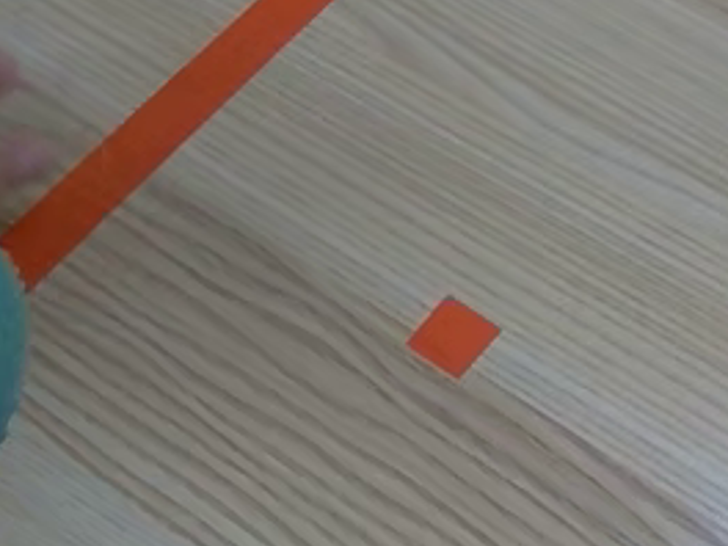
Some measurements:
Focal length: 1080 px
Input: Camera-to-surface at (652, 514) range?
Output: The picture puts the surface at (652, 514) at a depth of 278 millimetres.
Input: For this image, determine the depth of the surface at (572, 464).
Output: The distance between the lens and the surface at (572, 464) is 286 millimetres.
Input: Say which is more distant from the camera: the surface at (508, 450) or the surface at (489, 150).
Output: Out of the surface at (508, 450) and the surface at (489, 150), the one further from the camera is the surface at (489, 150).
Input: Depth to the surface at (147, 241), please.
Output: The picture puts the surface at (147, 241) at a depth of 327 millimetres.
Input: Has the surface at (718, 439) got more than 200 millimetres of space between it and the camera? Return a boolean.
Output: True
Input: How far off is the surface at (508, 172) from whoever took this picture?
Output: Measured from the camera, the surface at (508, 172) is 331 millimetres away.
